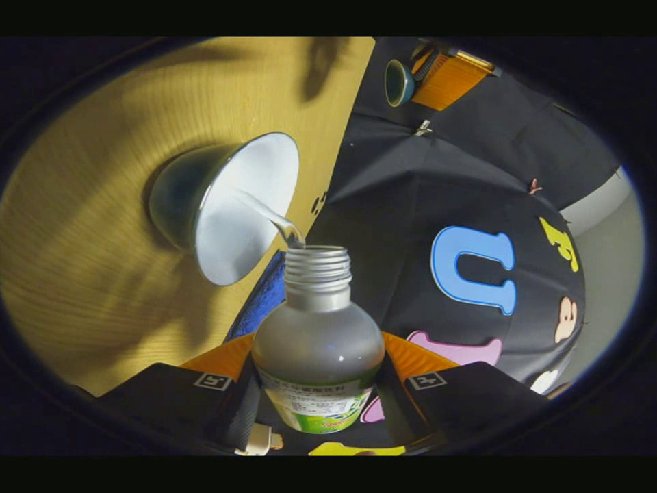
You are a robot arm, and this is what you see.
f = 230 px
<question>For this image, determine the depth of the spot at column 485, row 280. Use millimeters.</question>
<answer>About 433 millimeters</answer>
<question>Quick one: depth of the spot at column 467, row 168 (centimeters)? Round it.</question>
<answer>About 45 centimeters</answer>
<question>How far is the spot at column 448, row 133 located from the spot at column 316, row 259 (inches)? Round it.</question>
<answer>About 25 inches</answer>
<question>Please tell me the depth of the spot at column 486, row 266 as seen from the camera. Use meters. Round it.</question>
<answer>About 0.44 meters</answer>
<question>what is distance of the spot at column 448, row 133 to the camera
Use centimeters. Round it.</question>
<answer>About 46 centimeters</answer>
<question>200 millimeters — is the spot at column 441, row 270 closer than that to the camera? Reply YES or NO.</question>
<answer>NO</answer>
